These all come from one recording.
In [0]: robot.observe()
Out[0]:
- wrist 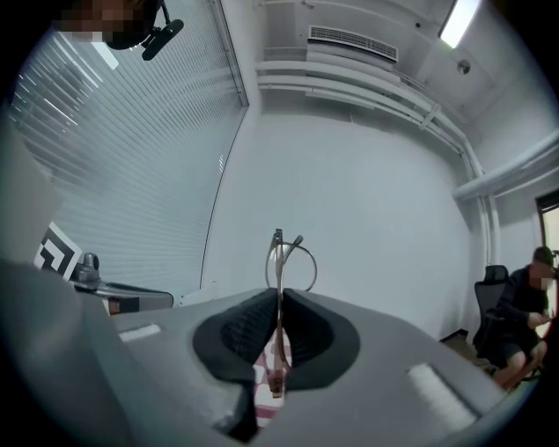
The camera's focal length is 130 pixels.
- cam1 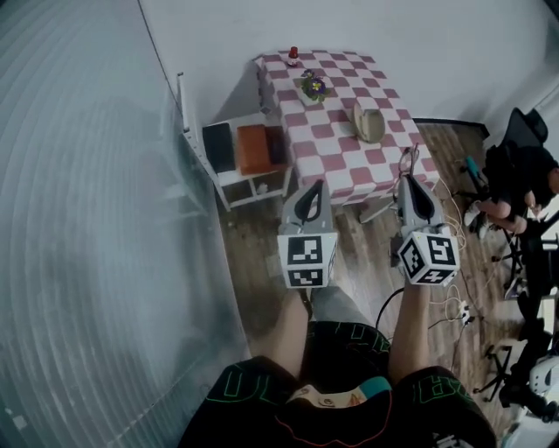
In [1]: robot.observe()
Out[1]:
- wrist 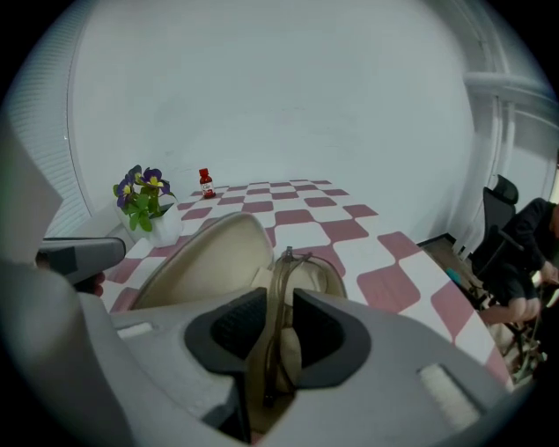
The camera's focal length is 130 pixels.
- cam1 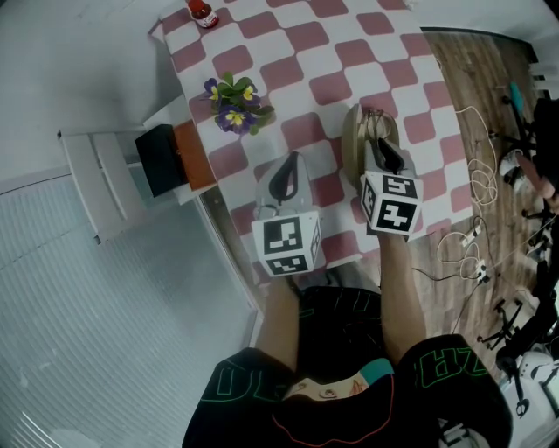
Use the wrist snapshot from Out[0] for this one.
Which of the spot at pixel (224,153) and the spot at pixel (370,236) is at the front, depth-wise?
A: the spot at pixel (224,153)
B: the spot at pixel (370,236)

A

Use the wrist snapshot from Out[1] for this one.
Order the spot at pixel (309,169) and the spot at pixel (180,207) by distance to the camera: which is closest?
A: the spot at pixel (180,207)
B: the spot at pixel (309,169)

A

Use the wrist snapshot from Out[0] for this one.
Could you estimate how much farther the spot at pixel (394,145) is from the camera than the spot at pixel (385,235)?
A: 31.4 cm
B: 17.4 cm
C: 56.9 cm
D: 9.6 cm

B

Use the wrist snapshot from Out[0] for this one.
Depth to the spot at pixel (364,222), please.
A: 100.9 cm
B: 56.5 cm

A

